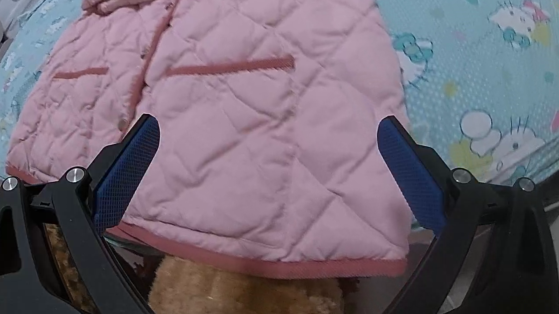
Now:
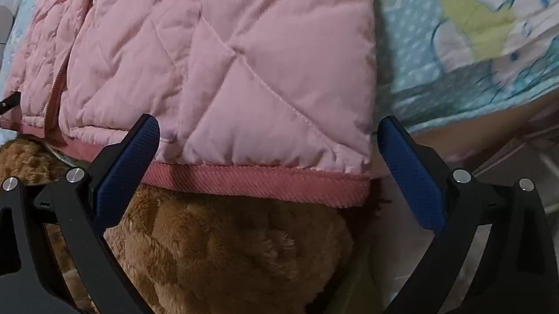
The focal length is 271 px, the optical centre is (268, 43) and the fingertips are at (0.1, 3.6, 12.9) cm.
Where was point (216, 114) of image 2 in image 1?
[321, 231]
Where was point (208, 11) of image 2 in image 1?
[305, 158]
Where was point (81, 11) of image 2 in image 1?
[130, 97]
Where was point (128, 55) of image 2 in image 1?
[225, 176]
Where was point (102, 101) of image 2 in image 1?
[195, 209]
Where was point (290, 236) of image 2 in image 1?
[332, 300]
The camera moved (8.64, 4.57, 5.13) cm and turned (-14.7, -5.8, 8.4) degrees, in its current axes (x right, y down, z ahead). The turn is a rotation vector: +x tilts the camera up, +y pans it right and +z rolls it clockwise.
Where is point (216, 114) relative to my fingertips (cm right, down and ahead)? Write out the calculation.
Same point in image 1: (321, 231)
Lens distortion: too large to triangulate
Depth: about 11.0 cm
Right of the camera = (x - centre x) * depth / focal length = (216 - 268) * 11.0 / 271 = -2.1 cm
Down from the camera = (y - centre y) * depth / focal length = (114 - 43) * 11.0 / 271 = 2.9 cm
From the fingertips = (right, down, depth) - fingertips = (-2.1, 2.9, 11.0) - (0.1, 3.6, 12.9) = (-2.2, -0.7, -1.9) cm
If I closed now, would that point be between the fingertips? maybe
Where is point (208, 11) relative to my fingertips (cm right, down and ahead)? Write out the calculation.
Same point in image 1: (305, 158)
Lens distortion: small
With the camera's turn undone = (305, 158) rotated by (14.7, 5.8, -8.4) degrees = (341, 76)
Parallax in x = 341 - 208 = 133 px
Pixels from centre = 341 - 268 = 73 px
Depth = (focal length * move right - pixels from centre * move ahead) / parallax = (271 * 8.64 - 73 * 5.13) / 133 = (2341.44 - 374.49) / 133 = 1966.95 / 133 = 14.8 cm
Right of the camera = (x - centre x) * depth / focal length = (208 - 268) * 14.8 / 271 = -3.3 cm
Down from the camera = (y - centre y) * depth / focal length = (11 - 43) * 14.8 / 271 = -1.7 cm
From the fingertips = (right, down, depth) - fingertips = (-3.3, -1.7, 14.8) - (0.1, 3.6, 12.9) = (-3.4, -5.3, 1.9) cm
If I closed now, would that point be between the fingertips? no
